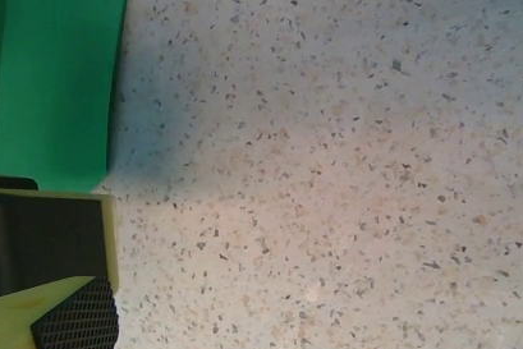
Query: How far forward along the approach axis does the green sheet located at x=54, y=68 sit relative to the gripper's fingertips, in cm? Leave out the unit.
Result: 17.0
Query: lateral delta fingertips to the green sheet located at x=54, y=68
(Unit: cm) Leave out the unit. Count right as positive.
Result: -13.9
